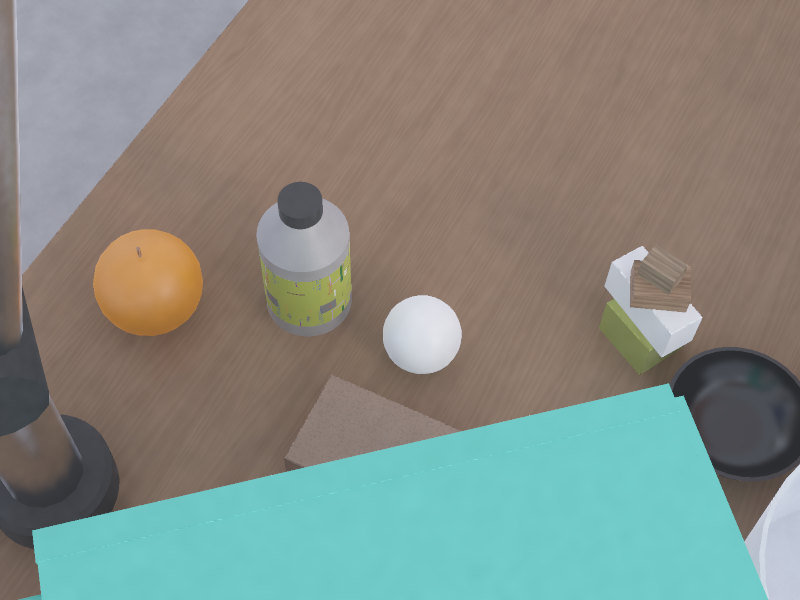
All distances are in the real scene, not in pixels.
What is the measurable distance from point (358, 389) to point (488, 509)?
1.514ft

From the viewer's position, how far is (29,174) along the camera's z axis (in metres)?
1.887

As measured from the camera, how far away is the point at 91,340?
2.970 ft

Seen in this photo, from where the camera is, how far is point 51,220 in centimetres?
184.4

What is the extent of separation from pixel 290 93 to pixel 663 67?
0.321 metres

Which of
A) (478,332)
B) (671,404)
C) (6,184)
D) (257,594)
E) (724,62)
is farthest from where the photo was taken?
(724,62)

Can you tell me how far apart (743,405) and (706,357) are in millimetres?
45

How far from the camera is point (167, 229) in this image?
0.957 meters

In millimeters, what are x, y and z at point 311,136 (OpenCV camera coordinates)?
(-73, -135, 1006)

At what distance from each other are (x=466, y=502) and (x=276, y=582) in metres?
0.068

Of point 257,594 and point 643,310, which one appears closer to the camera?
point 257,594

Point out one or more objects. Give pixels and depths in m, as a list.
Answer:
- bowl [743, 411]: 0.879 m
- block [662, 269]: 0.819 m

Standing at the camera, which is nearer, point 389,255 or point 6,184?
point 6,184

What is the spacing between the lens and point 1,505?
2.630ft

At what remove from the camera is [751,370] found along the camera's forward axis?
884mm

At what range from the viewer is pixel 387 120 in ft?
3.333

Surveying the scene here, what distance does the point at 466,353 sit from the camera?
90.5 centimetres

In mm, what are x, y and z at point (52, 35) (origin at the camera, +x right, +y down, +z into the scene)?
(-579, -441, 2033)
